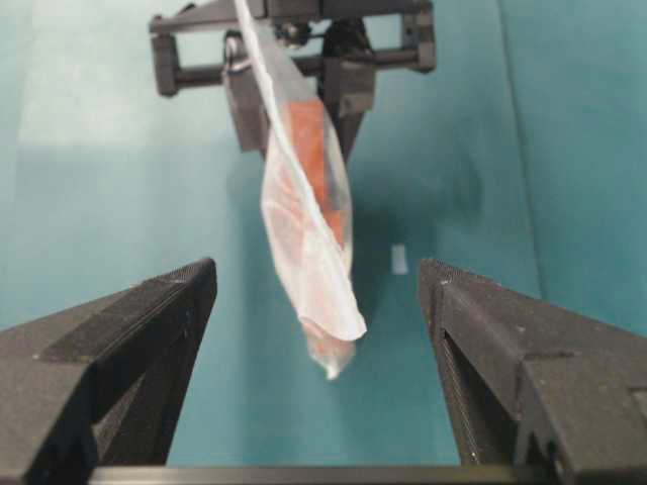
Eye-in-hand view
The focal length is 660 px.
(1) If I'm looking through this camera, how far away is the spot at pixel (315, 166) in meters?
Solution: 0.296 metres
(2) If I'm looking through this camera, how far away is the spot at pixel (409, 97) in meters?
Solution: 0.441 metres
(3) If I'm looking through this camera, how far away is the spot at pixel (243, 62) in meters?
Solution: 0.325 metres
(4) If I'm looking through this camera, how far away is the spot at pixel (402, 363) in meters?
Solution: 0.389 metres
